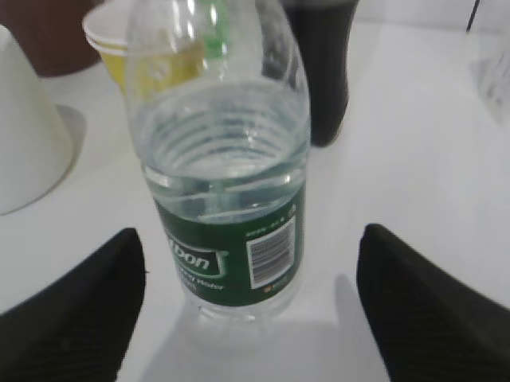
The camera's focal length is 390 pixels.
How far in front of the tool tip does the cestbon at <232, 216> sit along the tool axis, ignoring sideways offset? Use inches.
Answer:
~0.2 in
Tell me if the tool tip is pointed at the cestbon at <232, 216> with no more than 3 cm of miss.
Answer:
Yep
